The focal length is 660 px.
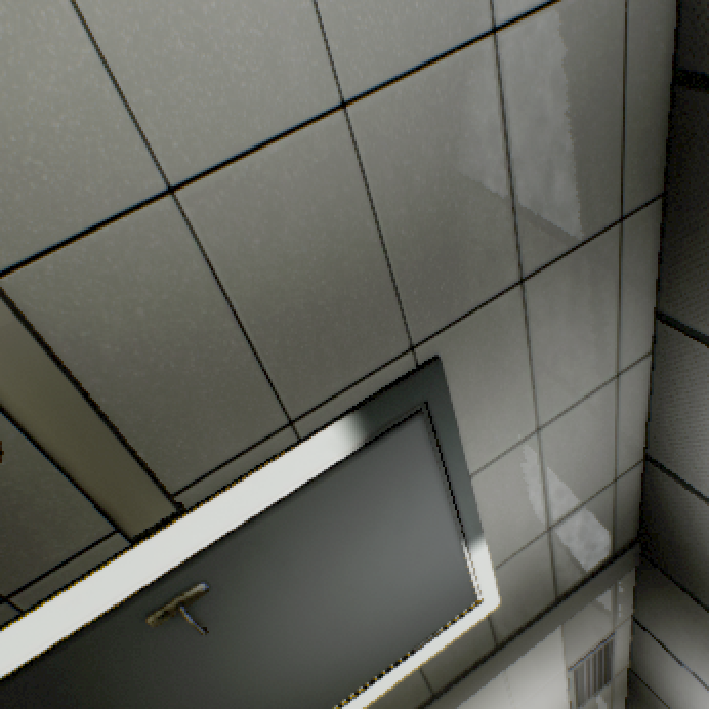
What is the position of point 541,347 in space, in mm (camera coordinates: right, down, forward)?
(768, -18, 2629)

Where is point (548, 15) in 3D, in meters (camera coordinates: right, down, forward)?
(0.56, -0.93, 1.96)

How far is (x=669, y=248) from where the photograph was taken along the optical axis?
2639 mm

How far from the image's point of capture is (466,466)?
2.71 metres

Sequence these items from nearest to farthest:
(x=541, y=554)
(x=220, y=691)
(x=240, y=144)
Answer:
(x=240, y=144)
(x=220, y=691)
(x=541, y=554)

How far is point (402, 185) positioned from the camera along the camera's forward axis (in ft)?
6.49

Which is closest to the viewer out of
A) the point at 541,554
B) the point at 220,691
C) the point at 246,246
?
the point at 246,246

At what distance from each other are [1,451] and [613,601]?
4.15m

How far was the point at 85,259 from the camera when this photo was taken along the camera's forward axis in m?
1.65

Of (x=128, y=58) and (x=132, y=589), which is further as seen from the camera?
(x=132, y=589)

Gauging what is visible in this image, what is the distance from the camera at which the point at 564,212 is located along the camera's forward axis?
7.69 feet

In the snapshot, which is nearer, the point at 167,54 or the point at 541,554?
the point at 167,54

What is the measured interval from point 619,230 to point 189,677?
2.41m

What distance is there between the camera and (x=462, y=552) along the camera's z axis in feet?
9.94

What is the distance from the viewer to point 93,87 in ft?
4.97

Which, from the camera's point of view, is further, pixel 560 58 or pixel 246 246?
pixel 560 58

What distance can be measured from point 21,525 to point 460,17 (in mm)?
1803

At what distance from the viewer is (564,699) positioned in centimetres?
492

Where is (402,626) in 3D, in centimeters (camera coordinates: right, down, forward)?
(24, 135, 308)

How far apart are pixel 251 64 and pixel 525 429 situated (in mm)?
1840

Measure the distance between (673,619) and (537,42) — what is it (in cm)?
384

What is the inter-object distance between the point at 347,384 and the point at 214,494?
1.85 ft

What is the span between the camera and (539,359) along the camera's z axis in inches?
105
